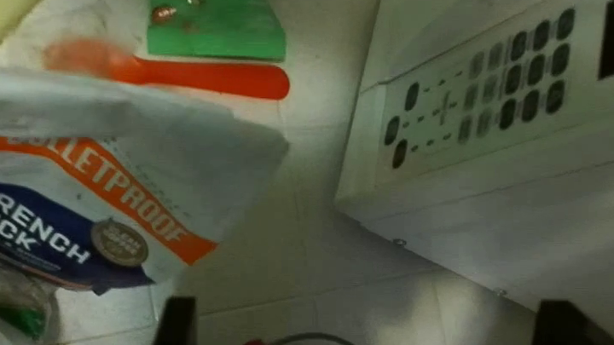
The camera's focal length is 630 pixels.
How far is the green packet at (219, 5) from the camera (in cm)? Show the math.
Actual size ≈ 7.2 cm
Edge pixels: (147, 5), (269, 5)
Size in the image = 269 - 147 = 122 px
Depth = focal length · actual size / size in the image = 630 · 7.2 / 122 = 37.2 cm
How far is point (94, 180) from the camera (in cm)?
21.8
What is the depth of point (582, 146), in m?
0.256
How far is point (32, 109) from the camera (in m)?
0.172
